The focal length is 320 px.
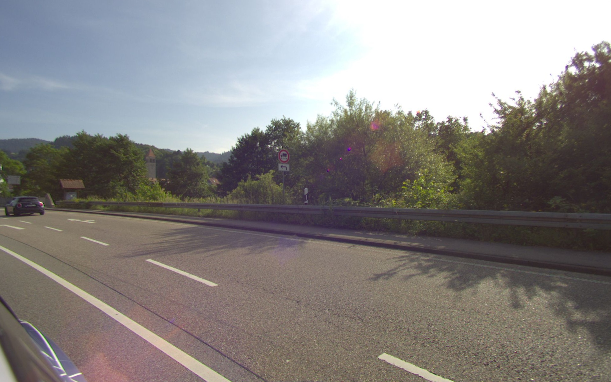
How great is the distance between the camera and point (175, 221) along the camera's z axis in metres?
15.7

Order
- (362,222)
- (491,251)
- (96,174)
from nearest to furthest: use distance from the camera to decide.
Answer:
(491,251) < (362,222) < (96,174)

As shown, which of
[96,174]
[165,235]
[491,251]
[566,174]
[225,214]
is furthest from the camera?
[96,174]

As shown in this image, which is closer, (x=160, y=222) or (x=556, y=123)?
(x=556, y=123)

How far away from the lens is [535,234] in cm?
697

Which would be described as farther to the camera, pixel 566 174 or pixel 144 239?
pixel 144 239

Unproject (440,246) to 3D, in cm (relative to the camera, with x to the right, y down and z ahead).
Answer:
(321, 126, 729)

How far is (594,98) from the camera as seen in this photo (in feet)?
30.2

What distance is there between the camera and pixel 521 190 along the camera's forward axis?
30.5ft

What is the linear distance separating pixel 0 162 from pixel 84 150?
27.4m

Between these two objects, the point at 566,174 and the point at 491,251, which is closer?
the point at 491,251

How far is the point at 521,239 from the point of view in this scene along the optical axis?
7119 mm

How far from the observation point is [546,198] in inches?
320

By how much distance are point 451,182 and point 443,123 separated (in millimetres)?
20243

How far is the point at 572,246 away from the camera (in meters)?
6.51

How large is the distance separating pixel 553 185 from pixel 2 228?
21955 mm

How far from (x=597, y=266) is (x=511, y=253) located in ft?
4.21

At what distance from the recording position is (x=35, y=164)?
174ft

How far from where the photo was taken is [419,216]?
8901mm

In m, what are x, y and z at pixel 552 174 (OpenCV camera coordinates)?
(6.30, -0.37, 7.94)

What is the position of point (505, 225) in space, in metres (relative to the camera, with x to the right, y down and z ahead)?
(4.79, 0.80, 7.42)

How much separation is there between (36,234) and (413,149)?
640 inches

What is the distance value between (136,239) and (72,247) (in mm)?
1757
